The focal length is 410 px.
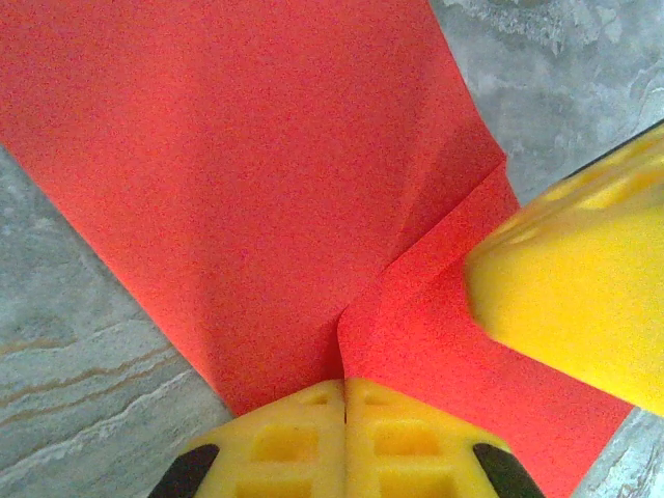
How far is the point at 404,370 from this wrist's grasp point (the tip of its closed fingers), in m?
0.02

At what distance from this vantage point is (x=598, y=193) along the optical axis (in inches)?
2.67

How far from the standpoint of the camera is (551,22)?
13.0cm

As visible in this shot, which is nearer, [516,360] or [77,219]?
[77,219]

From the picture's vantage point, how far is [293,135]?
0.286ft

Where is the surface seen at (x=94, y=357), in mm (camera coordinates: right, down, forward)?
(-42, 19, 71)

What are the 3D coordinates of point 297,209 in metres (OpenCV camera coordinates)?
(-0.009, -0.009, 0.088)

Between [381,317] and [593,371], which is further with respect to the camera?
[381,317]

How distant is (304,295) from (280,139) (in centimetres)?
3.4

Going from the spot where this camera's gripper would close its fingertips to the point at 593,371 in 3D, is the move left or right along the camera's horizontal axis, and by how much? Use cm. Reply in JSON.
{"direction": "right", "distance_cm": 3.8}

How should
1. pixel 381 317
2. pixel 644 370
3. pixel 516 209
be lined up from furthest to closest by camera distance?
1. pixel 516 209
2. pixel 381 317
3. pixel 644 370

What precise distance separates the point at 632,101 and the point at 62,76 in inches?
7.29

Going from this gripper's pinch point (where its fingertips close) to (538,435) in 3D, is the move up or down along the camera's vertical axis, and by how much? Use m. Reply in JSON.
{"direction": "down", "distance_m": 0.025}

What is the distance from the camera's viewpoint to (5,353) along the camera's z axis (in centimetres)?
6.5

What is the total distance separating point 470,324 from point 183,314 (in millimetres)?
76

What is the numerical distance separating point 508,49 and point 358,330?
0.311 ft

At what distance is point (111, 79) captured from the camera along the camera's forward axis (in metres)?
0.07

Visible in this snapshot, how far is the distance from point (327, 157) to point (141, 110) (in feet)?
0.12

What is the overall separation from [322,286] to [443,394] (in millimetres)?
48

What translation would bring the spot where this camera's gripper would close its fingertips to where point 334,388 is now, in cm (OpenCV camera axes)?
(-0.2, -0.6, -0.9)

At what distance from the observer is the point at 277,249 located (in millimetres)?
86

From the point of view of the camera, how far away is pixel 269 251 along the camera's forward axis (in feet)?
0.28

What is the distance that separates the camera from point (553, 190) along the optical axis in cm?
8.7

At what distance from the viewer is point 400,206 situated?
4.01 inches

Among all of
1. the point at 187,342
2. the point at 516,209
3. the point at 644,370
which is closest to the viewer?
the point at 644,370

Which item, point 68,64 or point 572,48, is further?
point 572,48

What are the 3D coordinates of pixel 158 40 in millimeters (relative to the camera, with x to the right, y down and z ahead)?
(-33, -38, 74)
